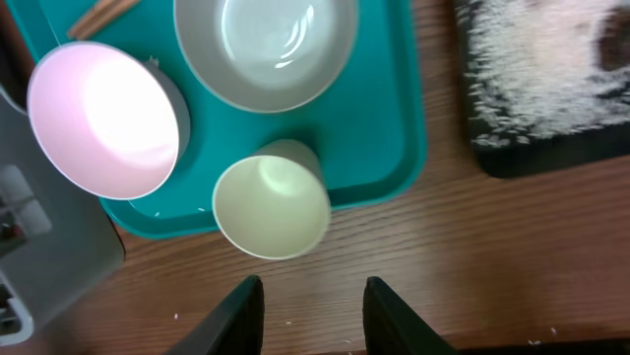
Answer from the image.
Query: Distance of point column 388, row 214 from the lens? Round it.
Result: 30 centimetres
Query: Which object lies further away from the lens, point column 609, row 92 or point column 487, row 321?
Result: point column 487, row 321
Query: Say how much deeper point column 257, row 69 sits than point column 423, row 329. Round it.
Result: 19 centimetres
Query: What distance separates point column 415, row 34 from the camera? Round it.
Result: 25 centimetres
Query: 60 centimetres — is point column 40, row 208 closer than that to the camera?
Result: yes
